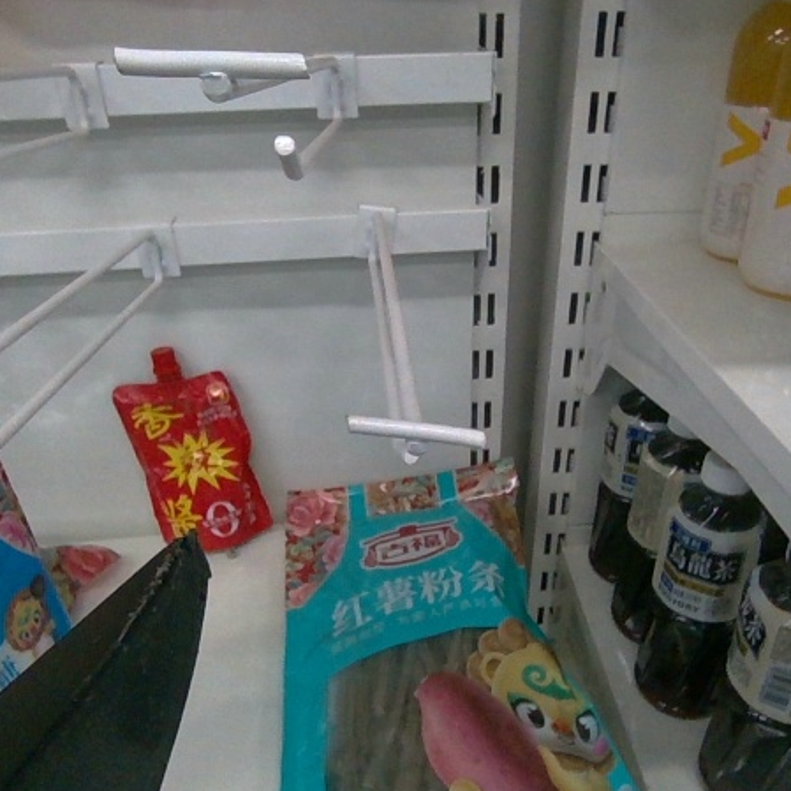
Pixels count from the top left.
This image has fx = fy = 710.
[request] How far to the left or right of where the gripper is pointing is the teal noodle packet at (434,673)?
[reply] 0.006 meters to the left
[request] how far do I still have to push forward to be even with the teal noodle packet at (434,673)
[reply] 0.216 meters
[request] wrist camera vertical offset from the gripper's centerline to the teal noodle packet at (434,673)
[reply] 0.290 meters down
